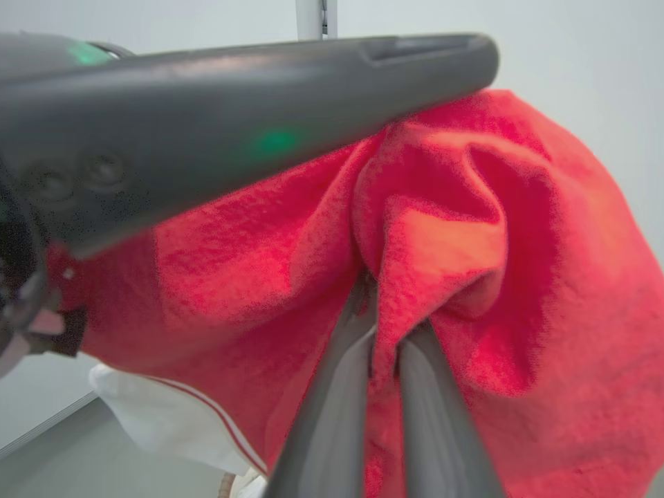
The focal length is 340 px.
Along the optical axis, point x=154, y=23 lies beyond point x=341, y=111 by 38.9 cm.
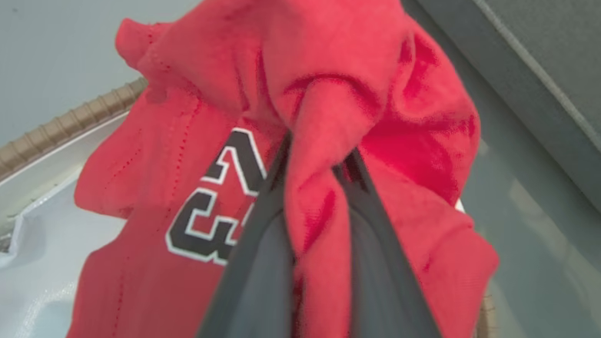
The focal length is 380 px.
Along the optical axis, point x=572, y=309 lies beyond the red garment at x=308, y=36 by 32.8 cm.
